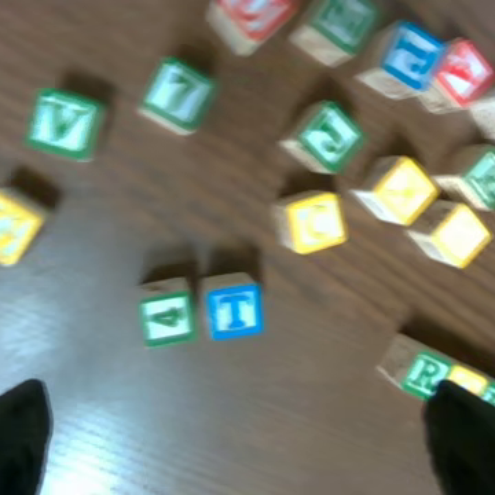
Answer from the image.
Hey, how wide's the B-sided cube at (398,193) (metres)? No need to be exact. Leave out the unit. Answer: 0.04
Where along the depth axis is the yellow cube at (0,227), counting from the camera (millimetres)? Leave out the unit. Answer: 229
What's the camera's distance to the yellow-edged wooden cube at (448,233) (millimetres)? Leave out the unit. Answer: 277
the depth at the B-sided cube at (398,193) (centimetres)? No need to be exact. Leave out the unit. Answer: 27
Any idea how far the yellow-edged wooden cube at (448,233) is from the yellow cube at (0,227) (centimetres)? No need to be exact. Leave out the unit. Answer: 26
